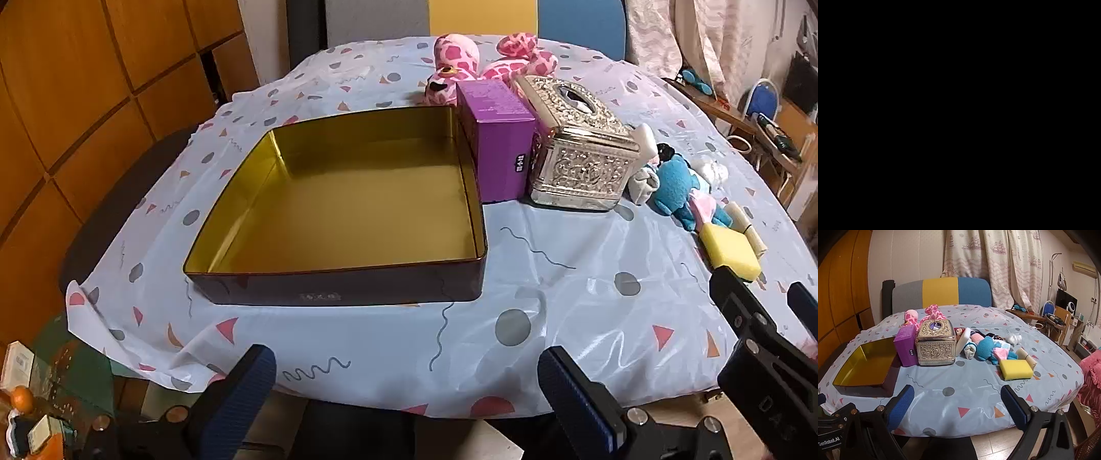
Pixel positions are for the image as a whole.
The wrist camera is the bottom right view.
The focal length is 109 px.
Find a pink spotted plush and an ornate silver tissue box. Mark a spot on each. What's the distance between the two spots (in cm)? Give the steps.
Pink spotted plush: pixel (931, 313), depth ≈ 43.3 cm
Ornate silver tissue box: pixel (935, 345), depth ≈ 30.3 cm
Offset across the image ≈ 15.6 cm
Depth offset = 43.3 − 30.3 = 13.0 cm
Straight-line distance = √(offset across the image² + depth offset²) = √(15.6² + 13.0²) = 20.3 cm
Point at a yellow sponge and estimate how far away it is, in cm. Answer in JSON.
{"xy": [1015, 369], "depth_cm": 29.0}
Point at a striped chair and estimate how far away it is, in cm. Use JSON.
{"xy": [941, 292], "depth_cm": 99.7}
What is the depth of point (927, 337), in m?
0.294
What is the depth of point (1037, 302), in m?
1.185
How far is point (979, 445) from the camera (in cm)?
50.4
